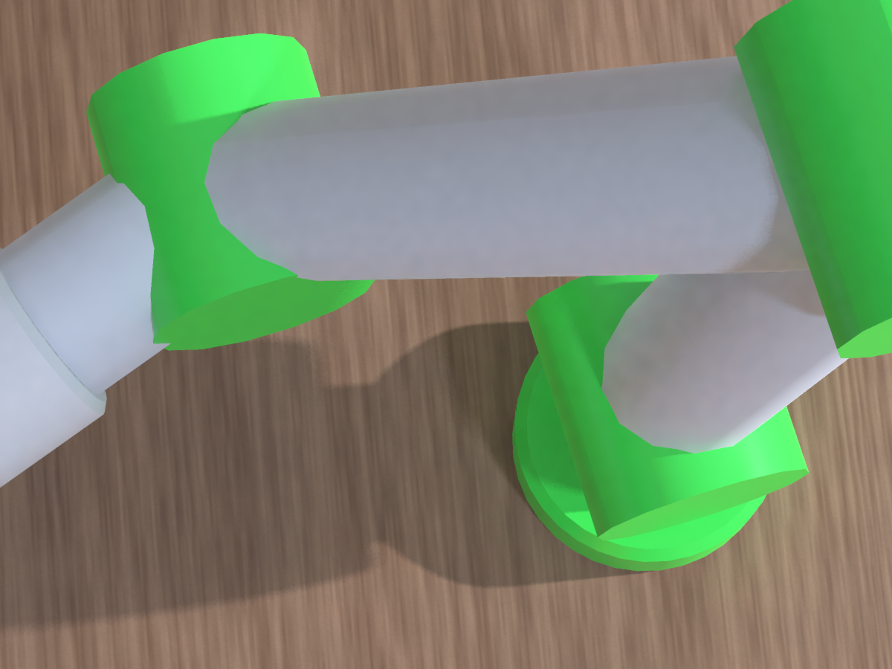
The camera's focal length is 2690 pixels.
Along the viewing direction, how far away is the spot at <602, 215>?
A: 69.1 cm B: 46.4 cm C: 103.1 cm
A
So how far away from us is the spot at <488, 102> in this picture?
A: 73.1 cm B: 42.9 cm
A
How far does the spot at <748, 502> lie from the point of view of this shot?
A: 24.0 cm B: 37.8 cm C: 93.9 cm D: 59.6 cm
C
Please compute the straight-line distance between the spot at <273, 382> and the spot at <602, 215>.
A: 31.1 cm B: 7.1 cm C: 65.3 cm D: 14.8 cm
A
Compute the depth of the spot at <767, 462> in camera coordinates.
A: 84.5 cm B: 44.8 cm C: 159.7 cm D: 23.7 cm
A
